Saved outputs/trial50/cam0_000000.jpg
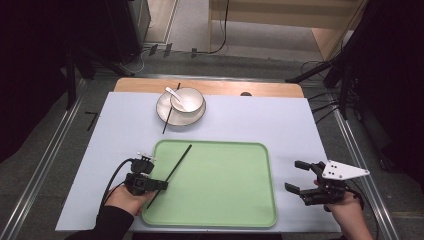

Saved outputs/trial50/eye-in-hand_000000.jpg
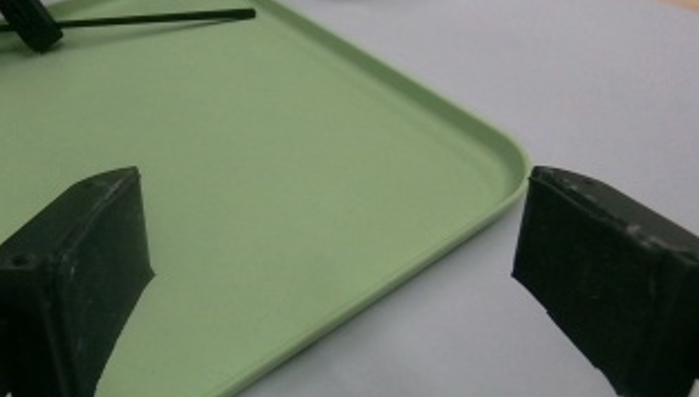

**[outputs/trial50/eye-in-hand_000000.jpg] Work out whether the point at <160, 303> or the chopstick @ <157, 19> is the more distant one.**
the chopstick @ <157, 19>

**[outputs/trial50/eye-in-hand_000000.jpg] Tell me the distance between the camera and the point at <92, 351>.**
approx. 7.5 cm

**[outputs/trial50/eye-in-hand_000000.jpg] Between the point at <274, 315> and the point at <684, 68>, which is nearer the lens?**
the point at <274, 315>

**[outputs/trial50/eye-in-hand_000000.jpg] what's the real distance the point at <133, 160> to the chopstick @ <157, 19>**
approx. 16.0 cm

